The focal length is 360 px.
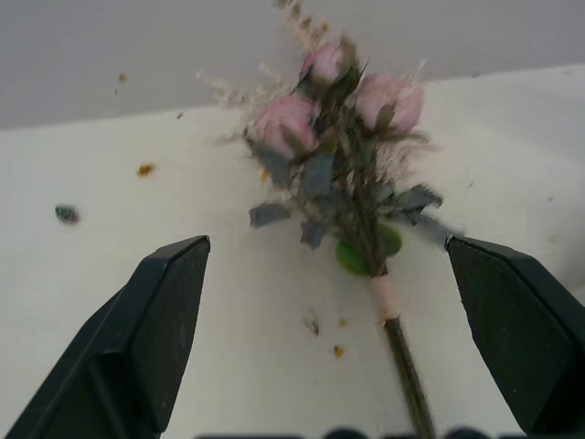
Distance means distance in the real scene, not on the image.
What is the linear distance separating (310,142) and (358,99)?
0.144 feet

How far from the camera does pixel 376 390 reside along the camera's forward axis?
19.4 cm

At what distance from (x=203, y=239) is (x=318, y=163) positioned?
13.8 centimetres

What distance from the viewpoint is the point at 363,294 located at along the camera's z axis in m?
0.223

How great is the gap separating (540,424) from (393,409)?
5.40 inches

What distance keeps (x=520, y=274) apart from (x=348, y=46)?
0.206m

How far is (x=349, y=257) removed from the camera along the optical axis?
0.234 m

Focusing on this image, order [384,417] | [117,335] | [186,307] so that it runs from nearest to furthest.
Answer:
[117,335], [186,307], [384,417]

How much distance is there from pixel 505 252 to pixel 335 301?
149mm

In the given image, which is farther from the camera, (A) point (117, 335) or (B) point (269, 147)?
(B) point (269, 147)

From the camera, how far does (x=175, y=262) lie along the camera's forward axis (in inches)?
3.07

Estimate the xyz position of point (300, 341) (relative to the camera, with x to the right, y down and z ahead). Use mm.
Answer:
(4, 70, 208)

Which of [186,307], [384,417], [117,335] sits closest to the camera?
[117,335]

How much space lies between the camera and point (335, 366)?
201 millimetres

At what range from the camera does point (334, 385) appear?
196 millimetres

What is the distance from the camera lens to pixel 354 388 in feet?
0.639

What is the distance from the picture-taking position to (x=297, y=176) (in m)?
0.236

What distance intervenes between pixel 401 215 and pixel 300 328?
0.340 feet

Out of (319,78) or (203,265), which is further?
(319,78)

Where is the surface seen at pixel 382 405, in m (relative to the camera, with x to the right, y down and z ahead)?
(0.047, 0.098, 0.190)

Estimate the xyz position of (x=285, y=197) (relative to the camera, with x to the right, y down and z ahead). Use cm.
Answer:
(-0.5, -1.7, 25.4)

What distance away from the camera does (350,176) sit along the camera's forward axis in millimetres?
227

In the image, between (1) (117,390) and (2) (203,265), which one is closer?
(1) (117,390)
